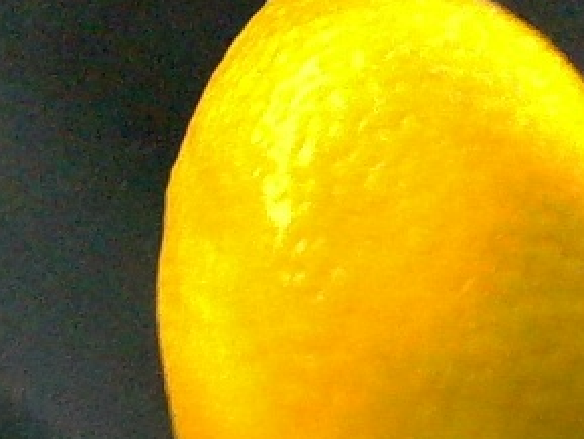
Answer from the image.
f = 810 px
Pixel [306, 29] closer than 20cm to the lens? (Y/N) Y
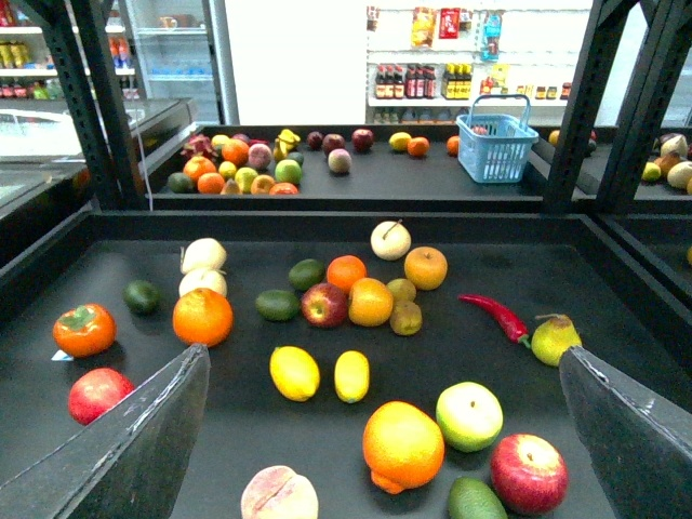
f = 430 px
Pixel [183, 115] closer than 80cm to the lens? (Y/N) N
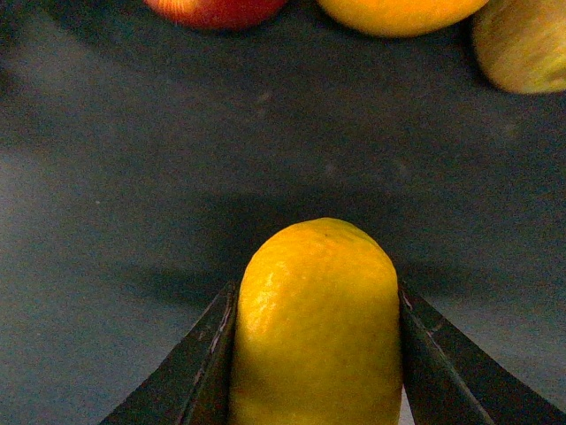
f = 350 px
Pixel [310, 341] closer than 5cm to the lens? (Y/N) N
